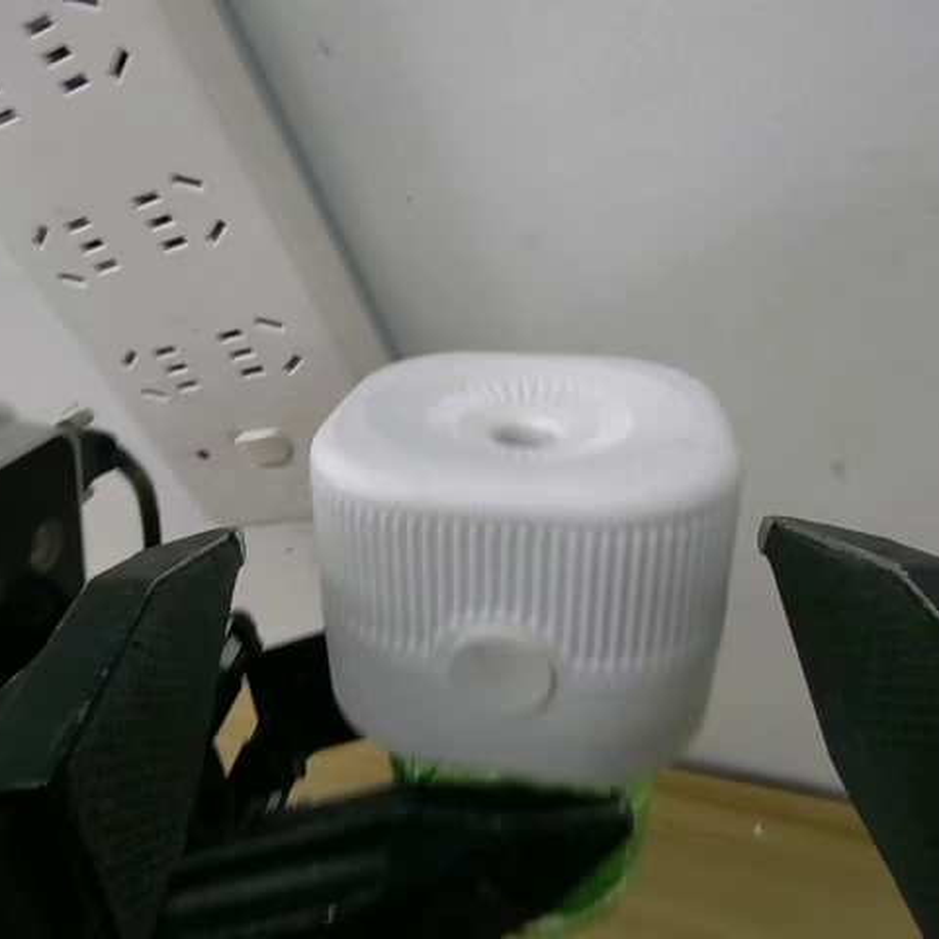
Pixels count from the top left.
the heater measured width	2.1 in.
the heater distance from viewpoint	3.5 in.
